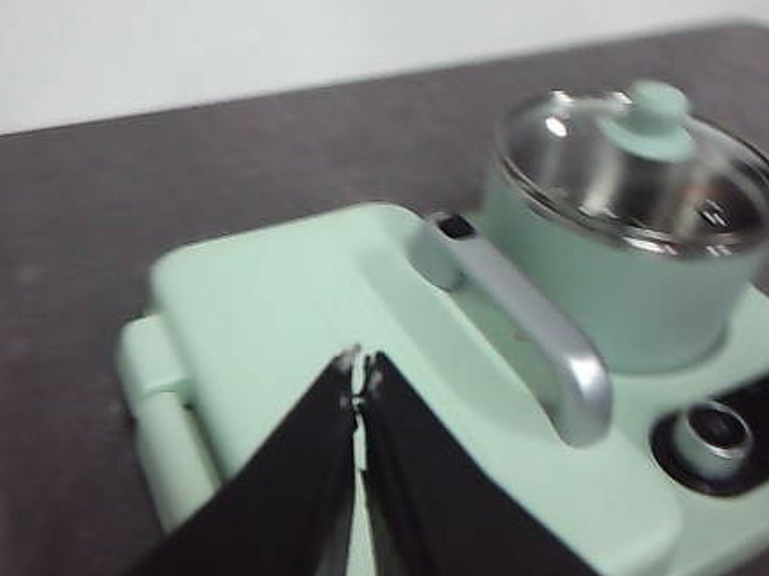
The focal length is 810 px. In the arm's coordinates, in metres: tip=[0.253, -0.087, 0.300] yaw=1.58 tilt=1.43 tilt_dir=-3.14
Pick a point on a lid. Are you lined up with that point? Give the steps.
Lid: pixel (637, 172)
Going straight down, the gripper lands: below the image
Gap right in the image ≈ 0.156 m
Gap up in the image ≈ 0.303 m
Image right, in the arm's axes = (cos(yaw), sin(yaw)) = (cos(1.58), sin(1.58)) = (-0.009, 1.000)
Image up, in the arm's axes = (-sin(yaw), cos(yaw)) = (-1.000, -0.009)
Move = gap right × image right + gap up × image up = 0.156 × (-0.009, 1.000) + 0.303 × (-1.000, -0.009) = (-0.304, 0.153) m
New position = tip + move = (0.253, -0.087) + (-0.304, 0.153) = (-0.051, 0.066) m
Distance to move = √((-0.304)² + 0.153²) = 0.340 m
Lined up (within 0.02 m)? 0.340 ≥ 0.02, so no
